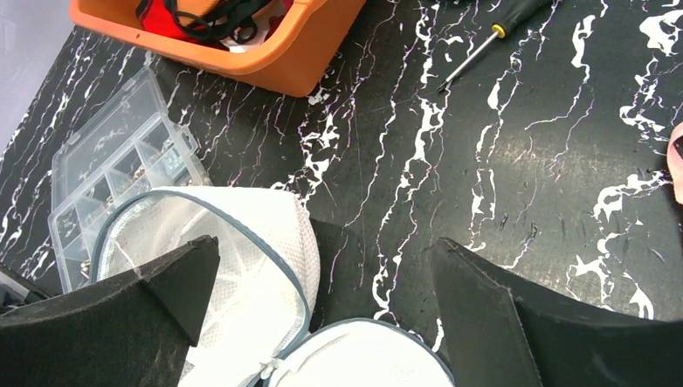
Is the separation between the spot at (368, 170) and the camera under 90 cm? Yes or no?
yes
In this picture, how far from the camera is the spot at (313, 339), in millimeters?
301 mm, roughly.
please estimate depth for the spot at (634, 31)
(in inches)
I'd estimate 12.1 in.
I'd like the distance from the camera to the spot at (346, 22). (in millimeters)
Close to 398 mm.
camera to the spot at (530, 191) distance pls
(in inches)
Around 11.7 in.
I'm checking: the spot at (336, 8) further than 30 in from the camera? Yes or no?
no
